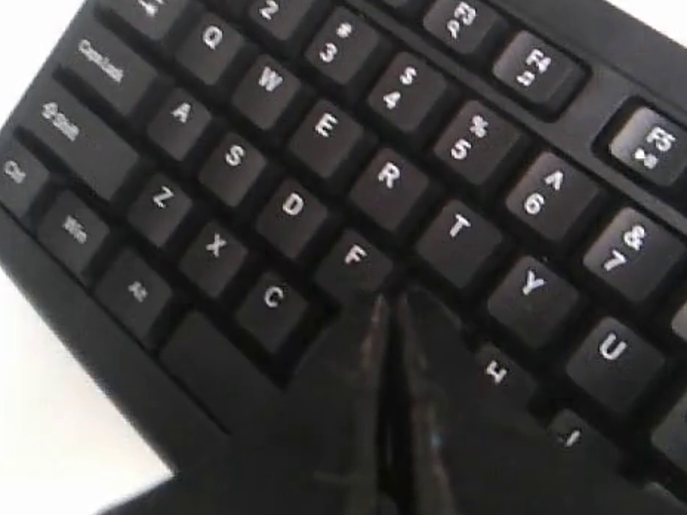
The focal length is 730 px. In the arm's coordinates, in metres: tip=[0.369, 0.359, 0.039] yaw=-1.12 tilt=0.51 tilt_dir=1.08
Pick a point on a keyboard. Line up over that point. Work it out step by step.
Keyboard: pixel (316, 93)
Spot straight below the gripper: (437, 349)
Error right in the image ≈ -0.031 m
Error up in the image ≈ 0.055 m
Image right, in the arm's axes = (cos(yaw), sin(yaw)) = (cos(-1.12), sin(-1.12)) = (0.436, -0.900)
Image up, in the arm's axes = (-sin(yaw), cos(yaw)) = (0.900, 0.436)
Move = error right · image right + error up · image up = -0.031 · (0.436, -0.900) + 0.055 · (0.900, 0.436) = (0.036, 0.052) m
Target = tip + move = (0.369, 0.359) + (0.036, 0.052) = (0.405, 0.411) m
Distance to move = √(0.036² + 0.052²) = 0.063 m
Already lined up (within 0.02 m)? 0.063 ≥ 0.02, so no
